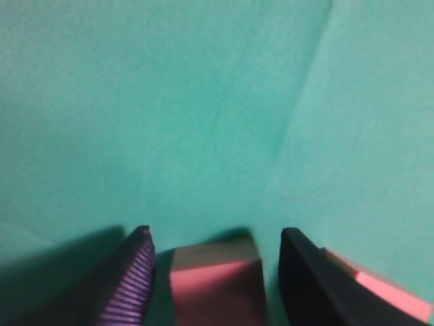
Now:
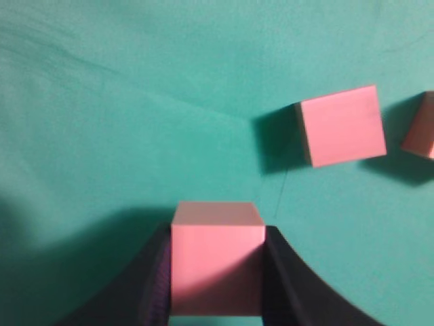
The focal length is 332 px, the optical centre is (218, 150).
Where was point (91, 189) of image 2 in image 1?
out of view
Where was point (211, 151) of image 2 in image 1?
hidden
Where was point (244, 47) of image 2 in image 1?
[119, 171]
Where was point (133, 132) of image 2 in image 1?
out of view
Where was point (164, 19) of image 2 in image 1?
[16, 124]
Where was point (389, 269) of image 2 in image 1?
out of view
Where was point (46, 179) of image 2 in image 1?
out of view
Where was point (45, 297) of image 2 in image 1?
out of view
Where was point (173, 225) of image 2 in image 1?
moved
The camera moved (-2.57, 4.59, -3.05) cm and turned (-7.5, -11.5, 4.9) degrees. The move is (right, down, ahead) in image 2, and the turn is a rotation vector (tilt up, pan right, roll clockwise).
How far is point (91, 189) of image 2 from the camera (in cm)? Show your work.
In image 1: out of view, so can't triangulate
Estimated depth ≈ 19.6 cm
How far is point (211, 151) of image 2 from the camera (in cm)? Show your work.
In image 1: hidden, so can't triangulate
Estimated depth ≈ 18.2 cm
